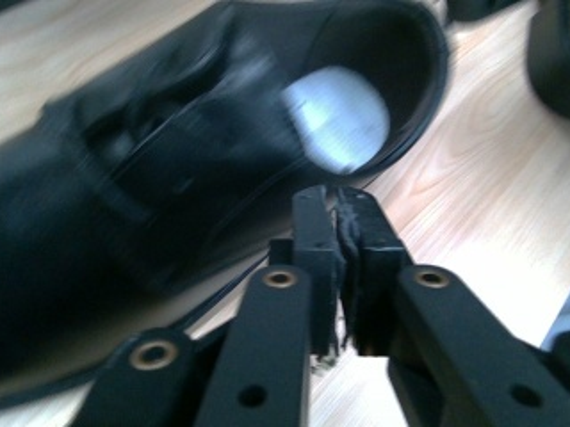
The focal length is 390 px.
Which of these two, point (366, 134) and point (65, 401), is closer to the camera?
point (65, 401)

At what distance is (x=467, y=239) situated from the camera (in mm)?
251

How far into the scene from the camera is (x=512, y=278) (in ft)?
0.830

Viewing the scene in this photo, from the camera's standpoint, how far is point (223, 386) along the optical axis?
51 mm

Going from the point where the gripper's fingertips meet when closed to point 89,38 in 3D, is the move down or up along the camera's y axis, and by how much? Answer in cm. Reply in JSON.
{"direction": "up", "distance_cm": 10.1}

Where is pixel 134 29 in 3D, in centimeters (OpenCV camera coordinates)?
(-8.8, -10.8, 22.7)

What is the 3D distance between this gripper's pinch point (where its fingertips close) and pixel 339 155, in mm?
125

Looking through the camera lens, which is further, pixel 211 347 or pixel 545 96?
pixel 545 96

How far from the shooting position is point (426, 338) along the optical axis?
0.200 feet

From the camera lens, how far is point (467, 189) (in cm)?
26.3

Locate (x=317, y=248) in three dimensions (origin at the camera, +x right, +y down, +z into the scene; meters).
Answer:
(0.007, 0.007, 0.079)

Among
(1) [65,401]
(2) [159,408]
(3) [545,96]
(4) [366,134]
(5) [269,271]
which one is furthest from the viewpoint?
(3) [545,96]

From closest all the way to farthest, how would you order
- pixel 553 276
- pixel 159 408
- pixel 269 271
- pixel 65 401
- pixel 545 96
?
pixel 159 408 < pixel 269 271 < pixel 65 401 < pixel 553 276 < pixel 545 96

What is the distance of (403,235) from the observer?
0.783 feet

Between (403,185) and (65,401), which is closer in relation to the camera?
(65,401)

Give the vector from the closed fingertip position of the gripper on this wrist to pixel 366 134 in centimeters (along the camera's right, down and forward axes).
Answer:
(3.7, -5.0, 12.3)

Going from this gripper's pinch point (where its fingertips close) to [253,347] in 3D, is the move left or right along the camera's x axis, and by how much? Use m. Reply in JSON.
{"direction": "left", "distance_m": 0.017}

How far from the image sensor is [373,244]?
0.260 feet

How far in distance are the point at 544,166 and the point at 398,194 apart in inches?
5.35

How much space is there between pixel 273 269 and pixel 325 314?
1.5cm

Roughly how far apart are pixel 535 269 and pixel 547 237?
0.029 m

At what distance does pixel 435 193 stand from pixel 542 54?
16.2 cm

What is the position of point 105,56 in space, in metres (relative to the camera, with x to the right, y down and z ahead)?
(-0.100, -0.088, 0.217)

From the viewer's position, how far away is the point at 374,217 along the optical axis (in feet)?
0.298

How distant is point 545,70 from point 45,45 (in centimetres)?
34.8

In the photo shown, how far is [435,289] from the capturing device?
0.070 m

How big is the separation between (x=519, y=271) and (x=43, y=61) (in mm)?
315
